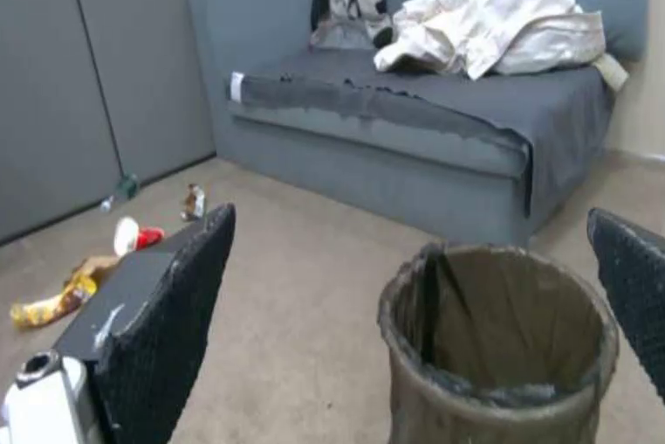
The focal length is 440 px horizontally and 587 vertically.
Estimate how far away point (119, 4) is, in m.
1.608
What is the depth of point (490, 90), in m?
1.114
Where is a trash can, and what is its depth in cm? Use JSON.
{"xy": [499, 377], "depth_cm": 63.1}
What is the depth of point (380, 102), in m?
1.180
